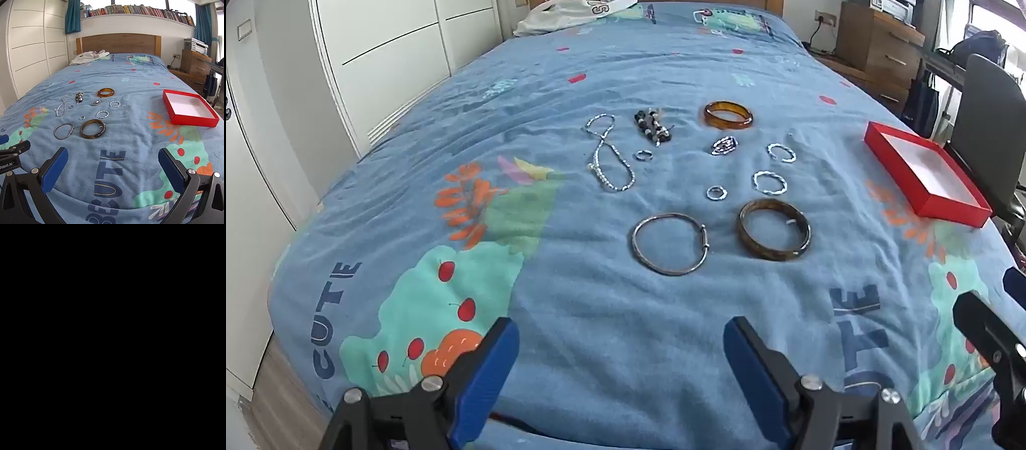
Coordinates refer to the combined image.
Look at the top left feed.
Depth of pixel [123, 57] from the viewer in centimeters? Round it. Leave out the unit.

140

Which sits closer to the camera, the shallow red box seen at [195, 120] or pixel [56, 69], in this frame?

shallow red box seen at [195, 120]

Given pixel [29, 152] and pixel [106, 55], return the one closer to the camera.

pixel [29, 152]

